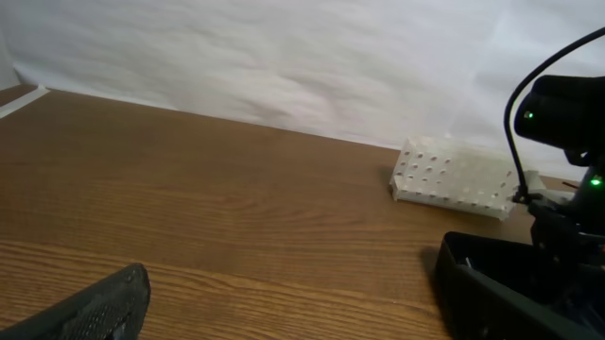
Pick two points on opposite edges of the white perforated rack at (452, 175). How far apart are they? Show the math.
Actual size ≈ 10.3 cm
Edge pixels: (449, 207), (461, 142)
Apparent size = sqrt((461 - 449)^2 + (207 - 142)^2) = 66 px
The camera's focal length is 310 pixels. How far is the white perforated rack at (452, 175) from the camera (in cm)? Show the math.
Depth = focal length * actual size / apparent size = 310 * 10.3 / 66 = 48.4 cm
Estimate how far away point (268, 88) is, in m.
0.603
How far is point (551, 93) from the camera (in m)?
0.299
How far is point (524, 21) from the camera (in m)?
0.520
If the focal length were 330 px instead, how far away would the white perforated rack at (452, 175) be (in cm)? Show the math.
Depth = focal length * actual size / apparent size = 330 * 10.3 / 66 = 51.5 cm
